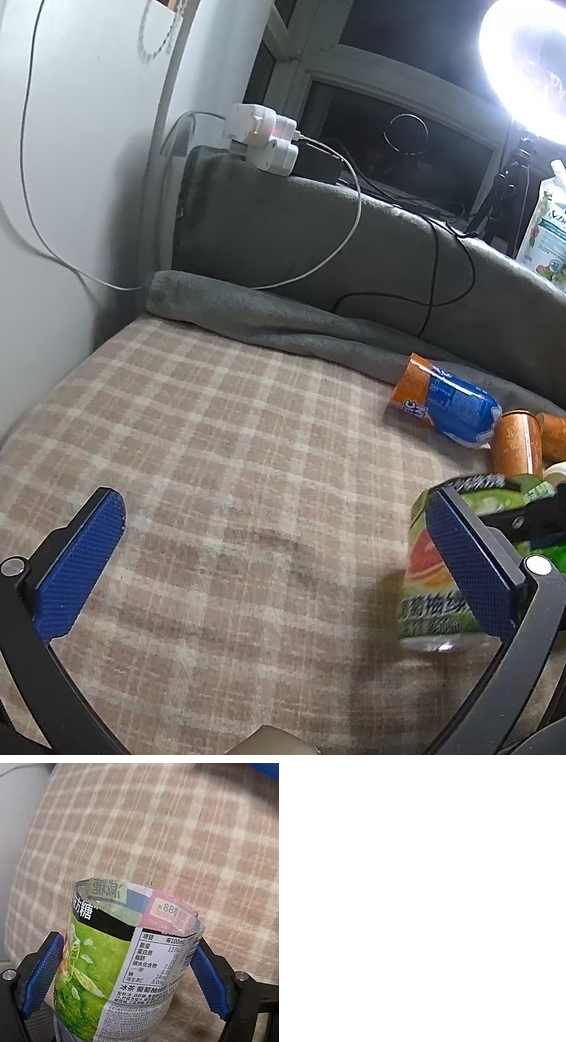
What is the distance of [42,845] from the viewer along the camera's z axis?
28.6cm

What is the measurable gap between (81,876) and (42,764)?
0.333 metres

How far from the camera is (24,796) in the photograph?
0.331 metres

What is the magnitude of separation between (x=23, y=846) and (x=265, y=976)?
0.418 m

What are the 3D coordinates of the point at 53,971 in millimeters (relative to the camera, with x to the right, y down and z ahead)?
(-45, 38, 93)

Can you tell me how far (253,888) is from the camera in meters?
0.147

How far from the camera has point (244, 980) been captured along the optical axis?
75 millimetres

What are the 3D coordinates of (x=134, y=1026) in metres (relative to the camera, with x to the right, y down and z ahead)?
(-0.002, 0.065, 0.089)

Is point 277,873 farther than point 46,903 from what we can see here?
No

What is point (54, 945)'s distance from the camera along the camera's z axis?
99 mm

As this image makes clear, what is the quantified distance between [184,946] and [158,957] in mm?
14

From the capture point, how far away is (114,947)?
0.077m

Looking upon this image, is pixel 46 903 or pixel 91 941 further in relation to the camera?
pixel 46 903

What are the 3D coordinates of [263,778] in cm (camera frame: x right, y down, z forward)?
(12.8, -11.8, 13.9)

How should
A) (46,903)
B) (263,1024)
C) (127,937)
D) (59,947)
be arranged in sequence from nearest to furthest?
(127,937)
(59,947)
(263,1024)
(46,903)

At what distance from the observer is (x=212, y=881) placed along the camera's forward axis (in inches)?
6.47

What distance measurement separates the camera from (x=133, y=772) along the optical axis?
0.210 metres

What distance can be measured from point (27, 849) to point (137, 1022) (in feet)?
1.125

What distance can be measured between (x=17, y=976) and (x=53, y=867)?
0.724ft

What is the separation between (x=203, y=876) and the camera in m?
0.169

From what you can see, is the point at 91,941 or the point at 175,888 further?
the point at 175,888

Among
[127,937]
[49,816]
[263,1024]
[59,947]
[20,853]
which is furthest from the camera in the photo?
[20,853]
